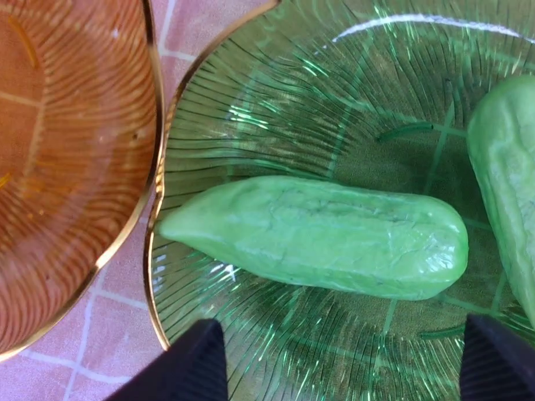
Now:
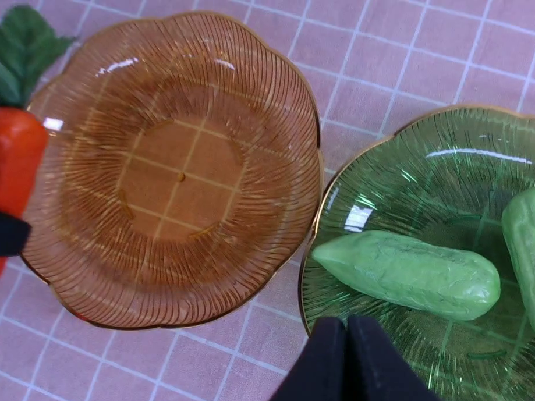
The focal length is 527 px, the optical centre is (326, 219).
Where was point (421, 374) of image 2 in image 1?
[360, 366]
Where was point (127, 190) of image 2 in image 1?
out of view
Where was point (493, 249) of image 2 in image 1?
[455, 172]
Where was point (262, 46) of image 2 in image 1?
out of view
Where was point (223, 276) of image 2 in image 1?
[34, 259]
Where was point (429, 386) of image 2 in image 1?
[369, 383]
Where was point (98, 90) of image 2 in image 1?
out of view
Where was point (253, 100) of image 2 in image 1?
out of view
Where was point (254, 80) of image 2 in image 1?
out of view
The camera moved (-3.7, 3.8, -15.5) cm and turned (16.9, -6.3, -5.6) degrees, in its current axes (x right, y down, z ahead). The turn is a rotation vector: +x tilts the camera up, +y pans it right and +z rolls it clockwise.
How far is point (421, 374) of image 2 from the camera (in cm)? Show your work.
In image 1: (360, 366)
Lens distortion: small
Corrected for the turn = (360, 366) rotated by (-16.9, 6.3, 5.6) degrees = (403, 564)
Shift in y = 564 - 374 = 190 px
Pixels from centre = 564 - 219 = 345 px
Depth = (focal length * move down - pixels from centre * move ahead) / shift = (527 * 3.8 - 345 * (-15.5)) / 190 = (2002.6 - (-5347.5)) / 190 = 7350.1 / 190 = 38.7 cm
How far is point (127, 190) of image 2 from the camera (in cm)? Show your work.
In image 1: out of view, so can't triangulate
Depth ~ 44.0 cm
